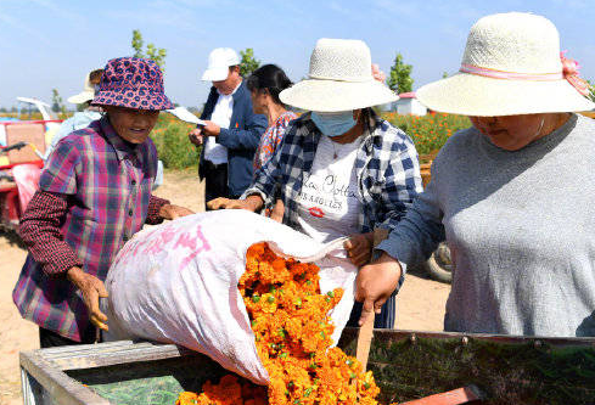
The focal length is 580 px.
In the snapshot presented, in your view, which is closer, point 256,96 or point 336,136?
point 336,136

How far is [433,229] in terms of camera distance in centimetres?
200

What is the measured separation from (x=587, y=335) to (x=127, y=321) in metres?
1.51

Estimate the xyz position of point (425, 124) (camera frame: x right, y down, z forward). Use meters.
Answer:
(3.48, -2.12, 15.46)

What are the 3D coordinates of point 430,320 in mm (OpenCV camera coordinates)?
(1211, 1075, 5200)

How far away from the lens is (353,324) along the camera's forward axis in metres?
2.42

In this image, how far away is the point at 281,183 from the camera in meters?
2.65

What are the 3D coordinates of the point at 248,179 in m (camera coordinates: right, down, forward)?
(-0.40, -0.19, 4.76)

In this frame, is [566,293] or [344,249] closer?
[566,293]

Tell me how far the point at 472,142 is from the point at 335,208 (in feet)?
2.38

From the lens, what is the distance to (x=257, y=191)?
2.73 m

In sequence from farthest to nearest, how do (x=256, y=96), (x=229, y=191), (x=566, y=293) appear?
(x=229, y=191) → (x=256, y=96) → (x=566, y=293)

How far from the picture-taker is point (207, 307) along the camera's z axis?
6.03 ft

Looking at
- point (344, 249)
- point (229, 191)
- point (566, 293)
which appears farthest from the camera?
point (229, 191)

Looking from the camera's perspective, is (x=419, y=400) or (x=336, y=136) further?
(x=336, y=136)

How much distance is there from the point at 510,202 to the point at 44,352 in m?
1.47

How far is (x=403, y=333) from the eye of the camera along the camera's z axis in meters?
1.95

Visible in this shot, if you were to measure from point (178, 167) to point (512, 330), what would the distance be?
15.6 metres

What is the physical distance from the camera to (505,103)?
5.05 feet

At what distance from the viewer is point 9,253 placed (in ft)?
25.8

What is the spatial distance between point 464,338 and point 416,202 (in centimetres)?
51

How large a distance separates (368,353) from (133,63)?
142 centimetres

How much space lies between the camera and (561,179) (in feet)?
5.20
